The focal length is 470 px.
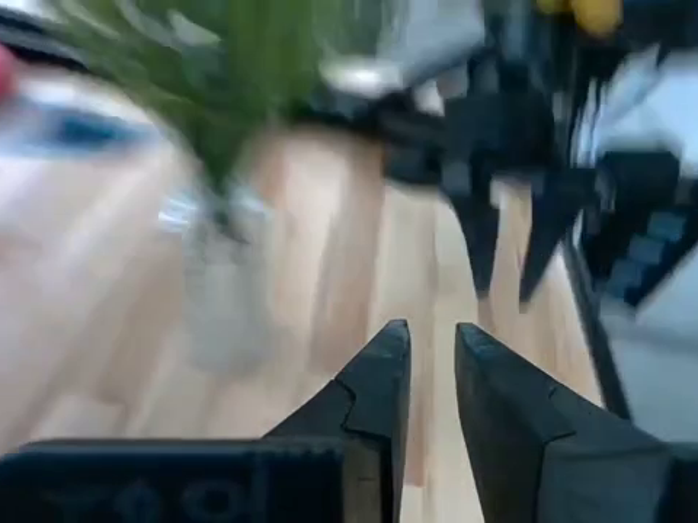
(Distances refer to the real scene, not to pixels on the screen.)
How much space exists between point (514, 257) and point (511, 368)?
1.235ft

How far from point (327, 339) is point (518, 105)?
0.657 feet

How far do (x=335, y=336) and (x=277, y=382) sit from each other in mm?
54

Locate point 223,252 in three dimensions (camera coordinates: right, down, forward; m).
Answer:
(-0.064, -0.005, 0.249)

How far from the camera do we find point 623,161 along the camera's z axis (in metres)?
0.526

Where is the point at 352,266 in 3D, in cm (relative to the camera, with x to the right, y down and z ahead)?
(0.4, 0.4, 39.4)

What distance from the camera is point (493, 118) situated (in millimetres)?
252

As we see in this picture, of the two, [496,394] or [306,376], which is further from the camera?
[306,376]

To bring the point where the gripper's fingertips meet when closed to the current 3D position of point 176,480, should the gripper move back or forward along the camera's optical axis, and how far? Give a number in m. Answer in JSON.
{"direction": "back", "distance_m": 0.072}

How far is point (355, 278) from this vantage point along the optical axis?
0.387 metres

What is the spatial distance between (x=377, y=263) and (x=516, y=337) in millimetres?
130

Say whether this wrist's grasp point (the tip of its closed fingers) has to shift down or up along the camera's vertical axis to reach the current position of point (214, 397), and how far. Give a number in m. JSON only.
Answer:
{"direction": "down", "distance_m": 0.065}

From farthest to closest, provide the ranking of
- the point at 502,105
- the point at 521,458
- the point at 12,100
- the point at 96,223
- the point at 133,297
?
the point at 12,100
the point at 96,223
the point at 133,297
the point at 502,105
the point at 521,458

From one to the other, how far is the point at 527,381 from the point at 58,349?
32.0 centimetres

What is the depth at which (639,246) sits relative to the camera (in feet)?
1.934

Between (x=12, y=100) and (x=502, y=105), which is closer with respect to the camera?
(x=502, y=105)

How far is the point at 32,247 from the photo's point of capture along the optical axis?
365 mm

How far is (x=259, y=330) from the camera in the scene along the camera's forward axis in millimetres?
340

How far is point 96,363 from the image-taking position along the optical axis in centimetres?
30.8

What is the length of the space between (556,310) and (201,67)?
0.335 meters

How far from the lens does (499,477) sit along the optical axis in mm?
73

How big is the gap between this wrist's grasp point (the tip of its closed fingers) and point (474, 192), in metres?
0.216

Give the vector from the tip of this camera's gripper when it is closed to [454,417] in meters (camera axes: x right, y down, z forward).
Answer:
(0.051, 0.086, 0.204)

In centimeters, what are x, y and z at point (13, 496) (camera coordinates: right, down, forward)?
(-2.5, 1.8, 3.8)

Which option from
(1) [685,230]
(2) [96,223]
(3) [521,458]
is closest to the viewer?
(3) [521,458]

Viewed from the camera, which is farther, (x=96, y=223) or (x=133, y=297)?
(x=96, y=223)

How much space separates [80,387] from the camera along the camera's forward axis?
29.7cm
